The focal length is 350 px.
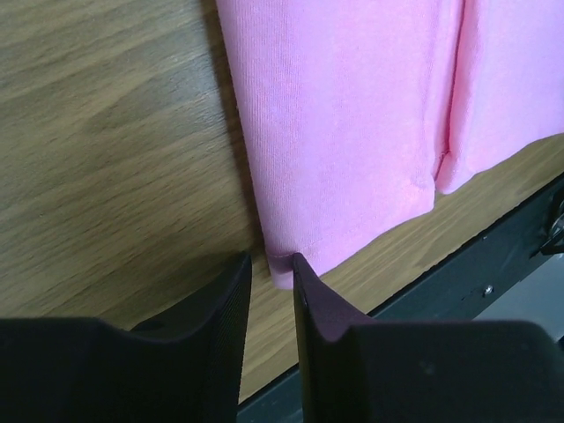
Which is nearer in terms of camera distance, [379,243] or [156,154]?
[156,154]

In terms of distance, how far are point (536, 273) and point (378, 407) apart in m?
0.478

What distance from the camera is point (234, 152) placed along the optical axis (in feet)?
0.405

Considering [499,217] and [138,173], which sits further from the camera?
[499,217]

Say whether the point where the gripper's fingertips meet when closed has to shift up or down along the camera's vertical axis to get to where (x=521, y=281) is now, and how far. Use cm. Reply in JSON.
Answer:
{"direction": "down", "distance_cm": 5.5}

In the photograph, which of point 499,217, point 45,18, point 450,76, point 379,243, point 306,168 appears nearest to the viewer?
point 45,18

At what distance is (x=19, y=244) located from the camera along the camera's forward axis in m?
0.101

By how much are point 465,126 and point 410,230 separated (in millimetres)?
70

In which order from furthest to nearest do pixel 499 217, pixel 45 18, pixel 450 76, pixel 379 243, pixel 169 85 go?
pixel 499 217 > pixel 379 243 > pixel 450 76 > pixel 169 85 > pixel 45 18

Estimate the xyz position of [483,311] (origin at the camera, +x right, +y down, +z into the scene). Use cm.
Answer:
(21.3, 10.2, 36.6)

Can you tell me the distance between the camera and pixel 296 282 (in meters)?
0.113

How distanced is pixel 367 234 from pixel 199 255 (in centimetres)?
8.1

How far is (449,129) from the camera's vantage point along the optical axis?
0.565ft

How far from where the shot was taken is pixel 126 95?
9.7 cm

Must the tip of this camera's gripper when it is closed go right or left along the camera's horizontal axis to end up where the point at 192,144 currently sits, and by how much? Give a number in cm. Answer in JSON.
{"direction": "left", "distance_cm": 2.4}

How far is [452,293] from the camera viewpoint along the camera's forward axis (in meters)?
0.296

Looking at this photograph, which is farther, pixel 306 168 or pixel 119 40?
pixel 306 168

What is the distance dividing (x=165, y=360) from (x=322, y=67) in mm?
103

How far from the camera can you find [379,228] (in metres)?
0.171

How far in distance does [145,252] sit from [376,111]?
0.106 metres

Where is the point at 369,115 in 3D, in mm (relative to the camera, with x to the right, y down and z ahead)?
(35, -41, 140)

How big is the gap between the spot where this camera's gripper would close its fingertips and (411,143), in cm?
8.5

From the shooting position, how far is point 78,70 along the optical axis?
88 mm

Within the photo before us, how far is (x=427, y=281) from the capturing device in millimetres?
259

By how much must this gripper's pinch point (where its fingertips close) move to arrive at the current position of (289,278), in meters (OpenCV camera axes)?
(0.009, 0.010, 0.008)

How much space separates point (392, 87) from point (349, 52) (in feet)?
0.096

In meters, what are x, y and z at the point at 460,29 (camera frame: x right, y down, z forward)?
(0.076, -0.081, 0.148)
